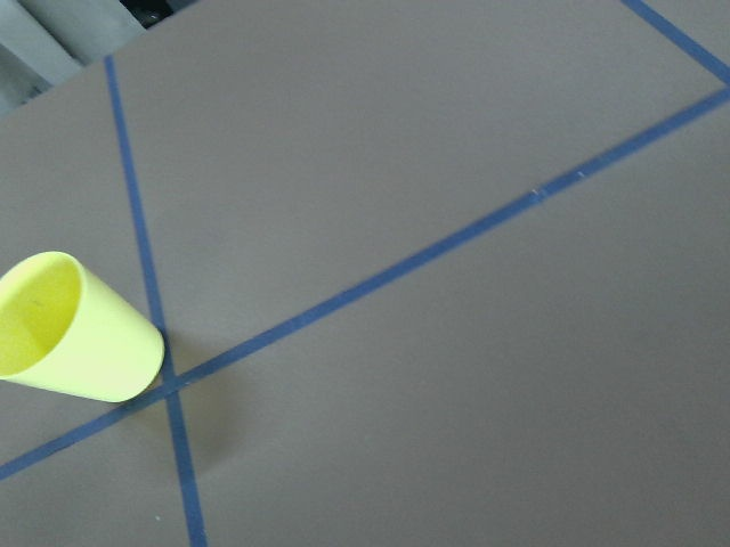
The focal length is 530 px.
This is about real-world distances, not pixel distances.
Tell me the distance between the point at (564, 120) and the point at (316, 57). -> approx 26.8 cm
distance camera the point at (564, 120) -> About 39.9 cm from the camera.
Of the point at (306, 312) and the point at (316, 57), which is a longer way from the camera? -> The point at (316, 57) is further.
